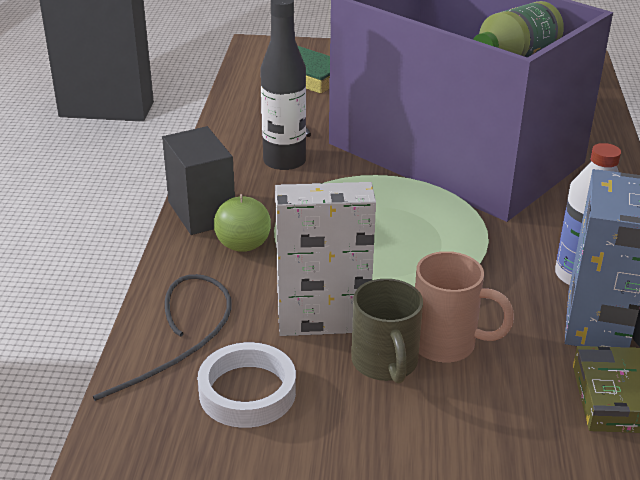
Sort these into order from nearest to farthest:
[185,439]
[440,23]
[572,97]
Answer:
[185,439]
[572,97]
[440,23]

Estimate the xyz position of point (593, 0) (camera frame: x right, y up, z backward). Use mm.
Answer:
(1058, 926, -3776)

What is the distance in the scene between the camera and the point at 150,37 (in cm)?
345.6

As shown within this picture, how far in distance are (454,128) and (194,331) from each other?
1.393ft

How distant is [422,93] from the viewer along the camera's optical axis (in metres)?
1.24

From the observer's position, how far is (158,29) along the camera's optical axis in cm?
351.4

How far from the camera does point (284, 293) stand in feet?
3.35

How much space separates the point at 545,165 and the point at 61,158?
5.975 feet

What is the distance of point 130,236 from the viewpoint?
8.039 ft

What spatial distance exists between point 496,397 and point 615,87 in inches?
29.91

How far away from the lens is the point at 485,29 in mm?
1205

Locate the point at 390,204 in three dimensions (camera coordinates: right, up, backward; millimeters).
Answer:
(91, 46, -1260)

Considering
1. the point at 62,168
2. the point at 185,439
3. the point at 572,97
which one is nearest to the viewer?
the point at 185,439

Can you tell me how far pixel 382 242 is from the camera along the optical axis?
46.97 inches

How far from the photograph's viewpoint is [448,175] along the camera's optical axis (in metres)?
1.27

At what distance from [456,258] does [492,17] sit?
0.36m

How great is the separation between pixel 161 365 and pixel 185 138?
325mm

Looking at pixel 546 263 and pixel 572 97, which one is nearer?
pixel 546 263

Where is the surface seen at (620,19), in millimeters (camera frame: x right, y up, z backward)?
(1115, 818, -3623)

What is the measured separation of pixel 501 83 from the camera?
3.780 feet

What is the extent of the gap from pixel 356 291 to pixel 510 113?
0.33 m

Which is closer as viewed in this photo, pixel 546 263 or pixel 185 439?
pixel 185 439

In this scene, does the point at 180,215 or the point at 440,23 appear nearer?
the point at 180,215
